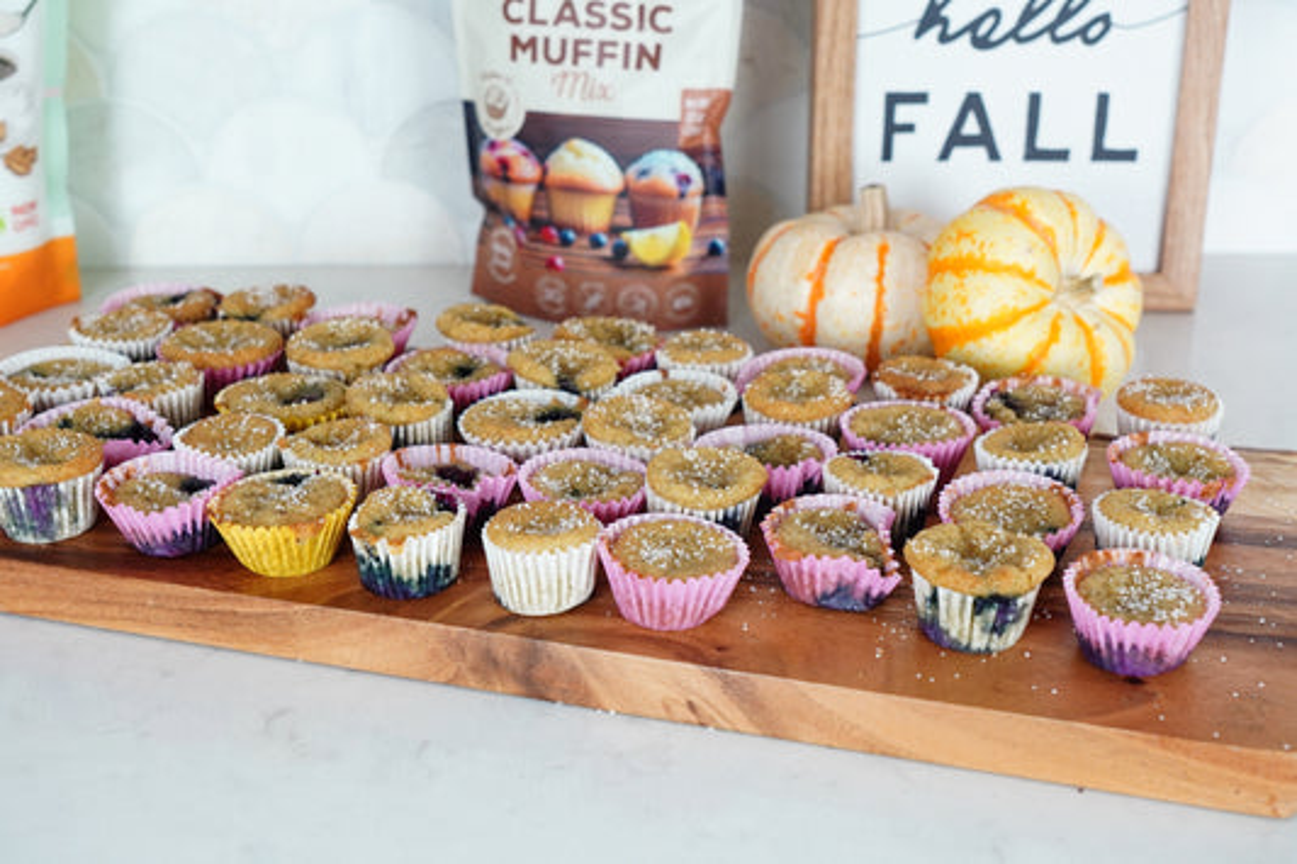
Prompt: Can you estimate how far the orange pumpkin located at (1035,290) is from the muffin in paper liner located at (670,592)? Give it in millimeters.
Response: Close to 258 millimeters.

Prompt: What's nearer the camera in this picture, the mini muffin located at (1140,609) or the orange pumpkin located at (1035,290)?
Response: Going with the mini muffin.

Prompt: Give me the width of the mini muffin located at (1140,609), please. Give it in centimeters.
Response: Just about 4.6 centimeters.

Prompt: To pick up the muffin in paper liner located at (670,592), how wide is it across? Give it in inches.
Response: Somewhere near 1.6 inches.

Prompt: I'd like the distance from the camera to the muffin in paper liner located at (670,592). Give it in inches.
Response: I'd say 25.3 inches.

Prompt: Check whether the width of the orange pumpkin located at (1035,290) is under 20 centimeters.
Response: Yes

